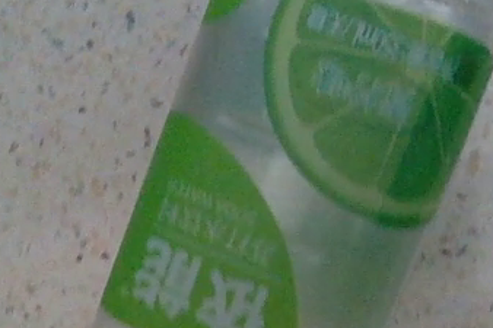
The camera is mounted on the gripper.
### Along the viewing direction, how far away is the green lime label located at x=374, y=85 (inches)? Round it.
4 in from the camera.

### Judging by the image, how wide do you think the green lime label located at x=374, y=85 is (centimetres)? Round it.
Best guess: 4 cm.

